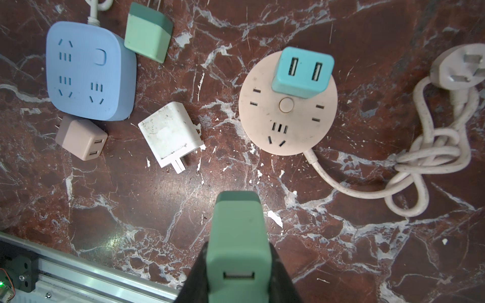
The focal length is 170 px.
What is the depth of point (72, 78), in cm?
20.3
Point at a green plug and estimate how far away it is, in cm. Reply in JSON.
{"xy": [237, 223], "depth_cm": 7.9}
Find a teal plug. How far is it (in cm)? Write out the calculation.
Position in the image: (302, 73)
Edge pixels: (276, 67), (329, 79)
Size in the image = sqrt((329 - 276)^2 + (79 - 67)^2) = 54 px
True size ≈ 4.1 cm
Depth = focal length * true size / size in the image = 170 * 4.1 / 54 = 12.9 cm
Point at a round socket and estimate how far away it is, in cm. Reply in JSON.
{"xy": [264, 115], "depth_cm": 18.3}
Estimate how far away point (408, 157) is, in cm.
17.1
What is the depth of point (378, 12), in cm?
18.0
